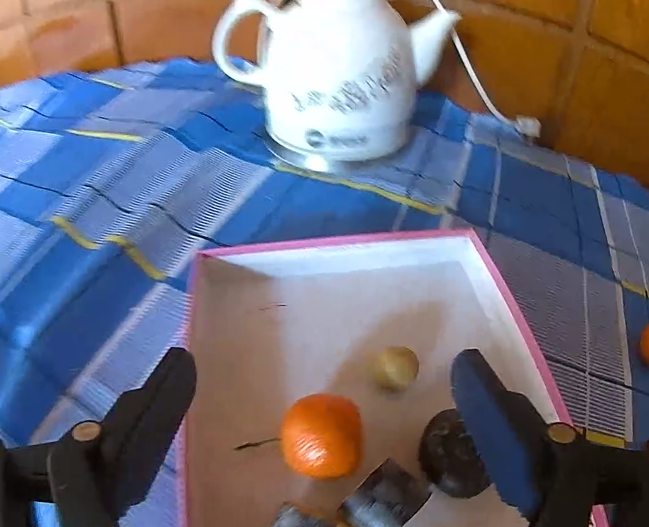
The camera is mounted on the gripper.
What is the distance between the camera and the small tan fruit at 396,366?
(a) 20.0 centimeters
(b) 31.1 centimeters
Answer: a
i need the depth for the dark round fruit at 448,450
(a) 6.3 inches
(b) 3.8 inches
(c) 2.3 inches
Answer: a
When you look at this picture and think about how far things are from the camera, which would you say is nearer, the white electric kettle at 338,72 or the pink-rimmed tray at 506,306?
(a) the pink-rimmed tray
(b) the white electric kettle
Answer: a
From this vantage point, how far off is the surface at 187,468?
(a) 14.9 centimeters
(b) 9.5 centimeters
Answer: a
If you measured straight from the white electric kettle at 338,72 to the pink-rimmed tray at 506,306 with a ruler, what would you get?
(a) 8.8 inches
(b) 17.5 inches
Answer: a
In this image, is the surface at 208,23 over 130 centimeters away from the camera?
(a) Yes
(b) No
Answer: b
